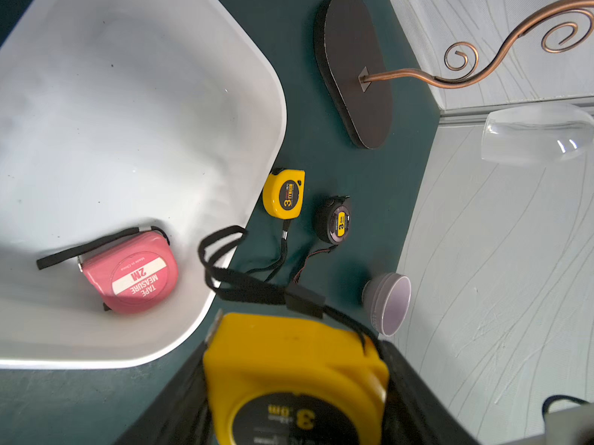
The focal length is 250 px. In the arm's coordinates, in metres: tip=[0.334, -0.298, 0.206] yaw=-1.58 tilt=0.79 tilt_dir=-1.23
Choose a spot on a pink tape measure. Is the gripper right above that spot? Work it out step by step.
Pink tape measure: pixel (131, 272)
Spot straight below the gripper: (297, 356)
Error right in the image ~ -0.023 m
Error up in the image ~ -0.017 m, ignoring height (the point only appears above the landing spot because of the viewpoint)
Image right, in the arm's axes = (cos(yaw), sin(yaw)) = (cos(-1.58), sin(-1.58)) = (-0.009, -1.000)
Image up, in the arm's axes = (-sin(yaw), cos(yaw)) = (1.000, -0.009)
Move = error right * image right + error up * image up = -0.023 * (-0.009, -1.000) + (-0.017) * (1.000, -0.009) = (-0.017, 0.023) m
New position = tip + move = (0.334, -0.298) + (-0.017, 0.023) = (0.317, -0.275) m
Length of the move = sqrt((-0.017)**2 + 0.023**2) = 0.029 m
Lined up (within 0.02 m)? 0.029 >= 0.02, so no
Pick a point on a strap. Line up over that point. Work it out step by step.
Strap: pixel (79, 250)
Spot straight below the gripper: (297, 356)
Error right in the image ~ -0.051 m
Error up in the image ~ 0.003 m
Image right, in the arm's axes = (cos(yaw), sin(yaw)) = (cos(-1.58), sin(-1.58)) = (-0.009, -1.000)
Image up, in the arm's axes = (-sin(yaw), cos(yaw)) = (1.000, -0.009)
Move = error right * image right + error up * image up = -0.051 * (-0.009, -1.000) + 0.003 * (1.000, -0.009) = (0.003, 0.051) m
New position = tip + move = (0.334, -0.298) + (0.003, 0.051) = (0.337, -0.247) m
Length of the move = sqrt(0.003**2 + 0.051**2) = 0.051 m
Lined up already (within 0.02 m)? 0.051 >= 0.02, so no
